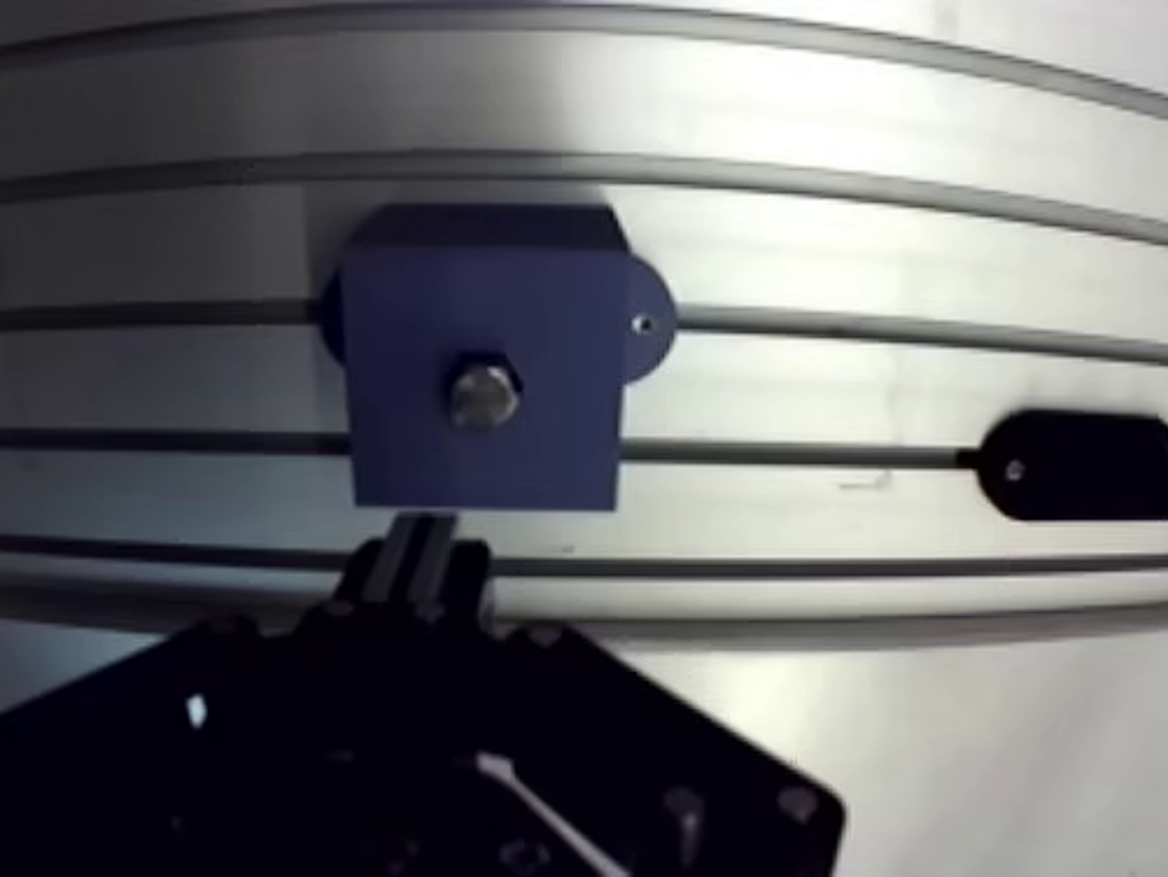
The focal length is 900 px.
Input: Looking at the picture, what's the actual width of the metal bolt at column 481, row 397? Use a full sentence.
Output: The width of the metal bolt at column 481, row 397 is 0.7 in.
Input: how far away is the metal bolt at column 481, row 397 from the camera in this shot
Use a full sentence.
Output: The estimated depth of the metal bolt at column 481, row 397 from the camera is 9.0 in.
